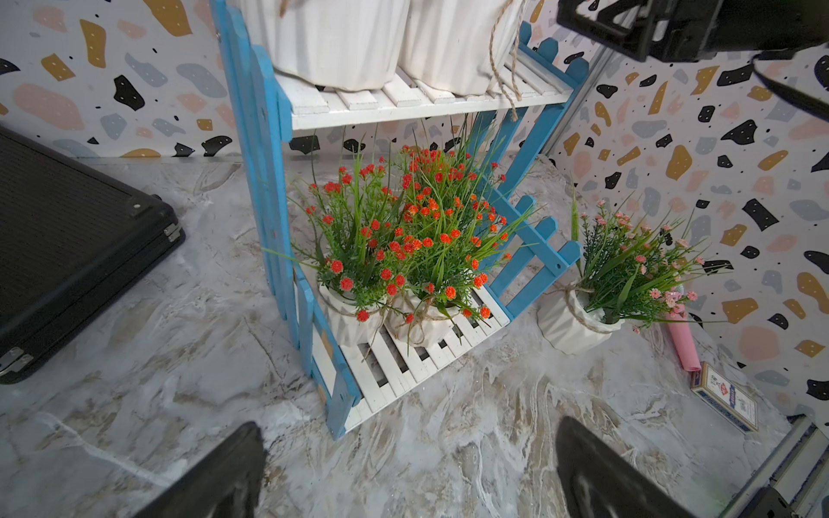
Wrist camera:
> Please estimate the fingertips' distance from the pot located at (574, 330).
39.3 cm, roughly.
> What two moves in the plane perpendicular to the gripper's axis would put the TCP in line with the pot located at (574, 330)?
Go 23.3 cm to the right and 17.0 cm down.
